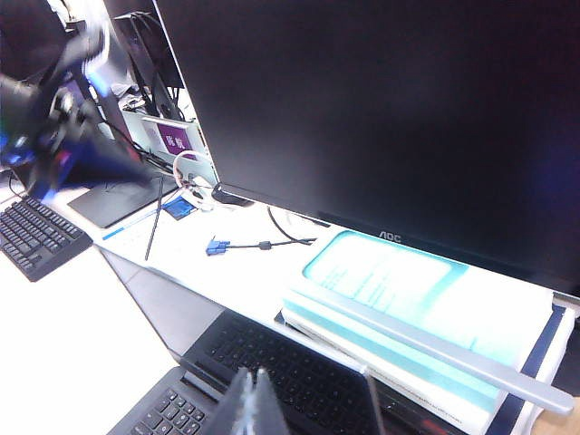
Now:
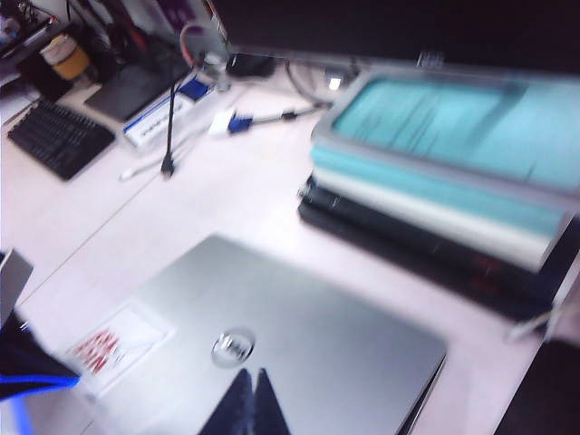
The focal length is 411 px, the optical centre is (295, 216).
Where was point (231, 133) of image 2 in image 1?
[209, 254]
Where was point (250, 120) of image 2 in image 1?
[228, 243]
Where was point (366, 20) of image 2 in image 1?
[339, 197]
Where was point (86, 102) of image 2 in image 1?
[70, 204]
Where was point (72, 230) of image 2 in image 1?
[31, 337]
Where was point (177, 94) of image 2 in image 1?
[162, 209]
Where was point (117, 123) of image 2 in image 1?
[97, 230]
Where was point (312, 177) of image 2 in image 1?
[281, 313]
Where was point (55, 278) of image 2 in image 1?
[3, 389]
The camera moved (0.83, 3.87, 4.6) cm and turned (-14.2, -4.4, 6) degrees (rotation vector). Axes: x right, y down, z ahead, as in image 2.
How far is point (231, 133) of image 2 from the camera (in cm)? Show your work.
In image 1: (209, 254)
Lens distortion: small
Corrected for the turn = (209, 254) rotated by (14.2, 4.4, -6) degrees = (240, 159)
Shift in y = 159 − 133 = 26 px
Pixels from centre = 159 − 216 = -57 px
Depth = (focal length × move down − pixels from centre × move ahead) / shift = (411 × 3.87 − (-57) × 4.6) / 26 = (1590.57 − (-262.2)) / 26 = 1852.77 / 26 = 71.3 cm
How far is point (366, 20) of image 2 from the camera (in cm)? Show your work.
In image 1: (339, 197)
Lens distortion: small
Corrected for the turn = (339, 197) rotated by (14.2, 4.4, -6) degrees = (366, 84)
Shift in y = 84 − 20 = 64 px
Pixels from centre = 84 − 216 = -132 px
Depth = (focal length × move down − pixels from centre × move ahead) / shift = (411 × 3.87 − (-132) × 4.6) / 64 = (1590.57 − (-607.2)) / 64 = 2197.77 / 64 = 34.3 cm
